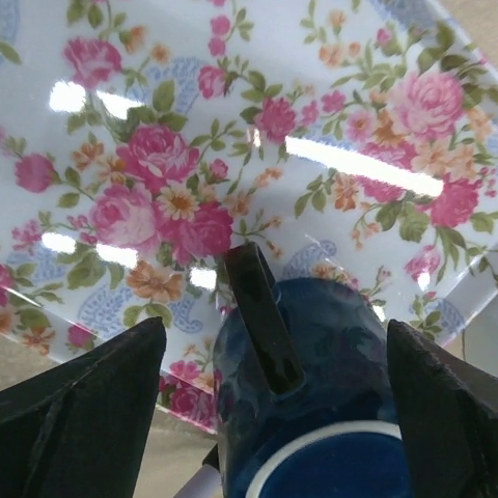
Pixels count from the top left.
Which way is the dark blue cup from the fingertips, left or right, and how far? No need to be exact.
About 11 mm right.
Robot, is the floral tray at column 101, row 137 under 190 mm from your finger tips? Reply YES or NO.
YES
